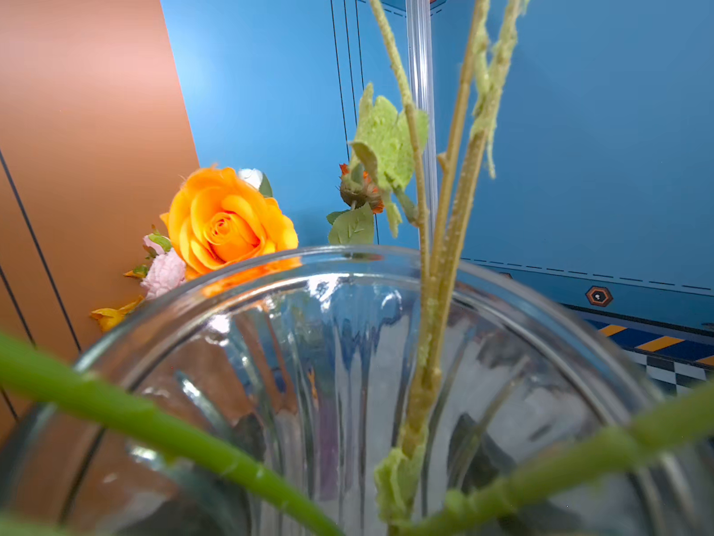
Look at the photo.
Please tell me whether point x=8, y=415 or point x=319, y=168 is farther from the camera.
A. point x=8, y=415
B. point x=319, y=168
B
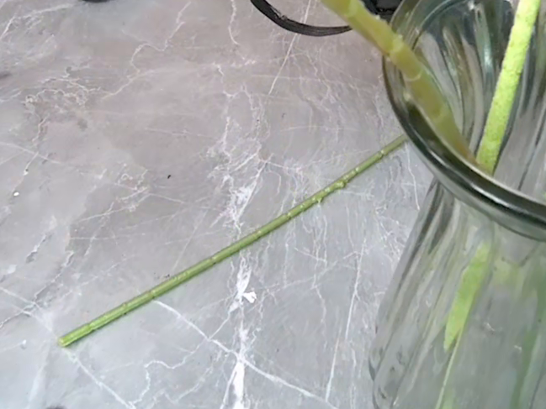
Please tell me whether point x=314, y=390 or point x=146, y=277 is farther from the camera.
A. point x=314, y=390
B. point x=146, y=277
B
